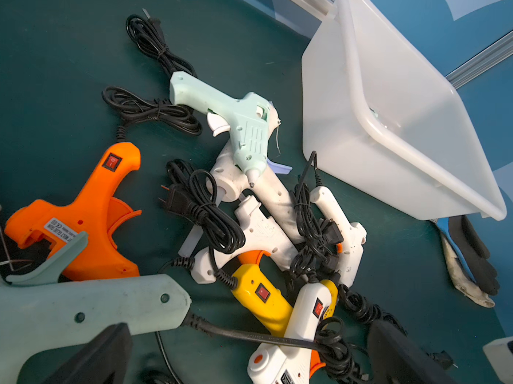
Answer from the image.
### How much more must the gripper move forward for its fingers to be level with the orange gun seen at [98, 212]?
Around 0.091 m to go.

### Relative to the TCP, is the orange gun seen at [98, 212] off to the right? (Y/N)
N

